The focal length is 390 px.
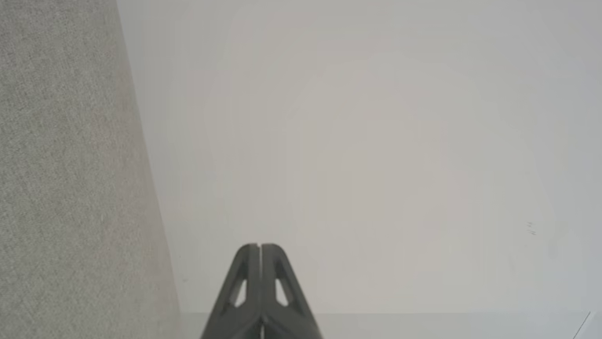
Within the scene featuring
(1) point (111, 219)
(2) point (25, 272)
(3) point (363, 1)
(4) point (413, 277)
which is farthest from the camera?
(4) point (413, 277)

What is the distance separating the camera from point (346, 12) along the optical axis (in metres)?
0.516

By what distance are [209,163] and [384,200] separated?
28.8cm

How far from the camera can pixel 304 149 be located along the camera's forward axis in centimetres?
60.1

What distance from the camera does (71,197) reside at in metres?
0.236

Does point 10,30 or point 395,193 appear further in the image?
point 395,193

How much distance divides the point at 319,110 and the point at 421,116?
14.6 cm

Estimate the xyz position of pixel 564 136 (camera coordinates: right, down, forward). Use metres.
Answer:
(0.375, -0.047, 0.581)

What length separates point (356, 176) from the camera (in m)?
0.621

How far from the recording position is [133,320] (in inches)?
12.55

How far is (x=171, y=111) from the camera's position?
57.4 centimetres

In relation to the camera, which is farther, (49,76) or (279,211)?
(279,211)

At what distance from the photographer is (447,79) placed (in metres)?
0.546

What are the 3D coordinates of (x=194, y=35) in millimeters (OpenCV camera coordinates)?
(-147, -184, 527)

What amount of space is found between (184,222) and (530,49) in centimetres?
57.5

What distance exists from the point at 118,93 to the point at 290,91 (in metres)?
0.279

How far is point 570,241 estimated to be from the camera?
0.671 meters

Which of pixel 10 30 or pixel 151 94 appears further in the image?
pixel 151 94

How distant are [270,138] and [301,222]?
16.2 centimetres

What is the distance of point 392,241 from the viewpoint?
2.223 ft

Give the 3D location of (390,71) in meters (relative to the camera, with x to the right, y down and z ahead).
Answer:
(0.121, -0.133, 0.549)

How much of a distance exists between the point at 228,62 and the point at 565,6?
42.5 centimetres

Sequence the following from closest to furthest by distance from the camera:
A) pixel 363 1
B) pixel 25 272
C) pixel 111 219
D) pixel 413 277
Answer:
pixel 25 272
pixel 111 219
pixel 363 1
pixel 413 277
